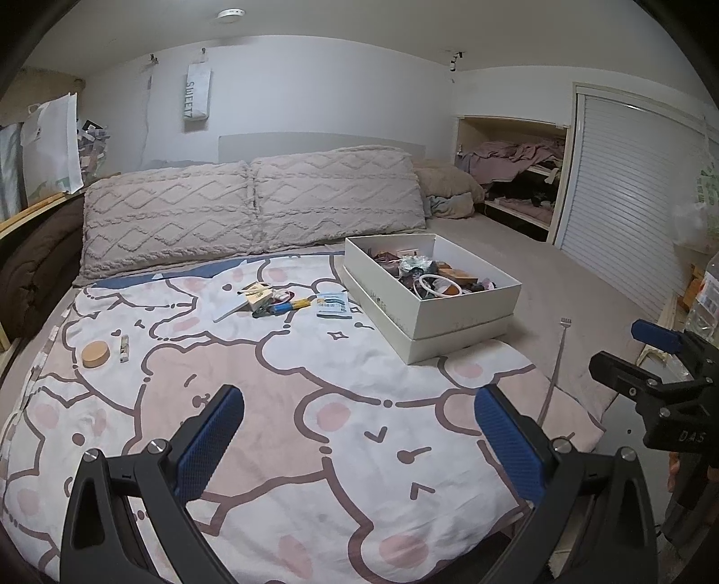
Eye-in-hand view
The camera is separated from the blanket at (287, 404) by 35 cm.
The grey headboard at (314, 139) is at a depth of 121 cm.
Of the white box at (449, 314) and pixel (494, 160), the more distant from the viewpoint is pixel (494, 160).
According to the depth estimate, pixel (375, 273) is 51 cm from the camera.
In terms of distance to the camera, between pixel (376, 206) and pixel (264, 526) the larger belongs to pixel (376, 206).
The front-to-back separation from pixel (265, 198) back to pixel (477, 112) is 32 cm.
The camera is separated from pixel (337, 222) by 94 cm.
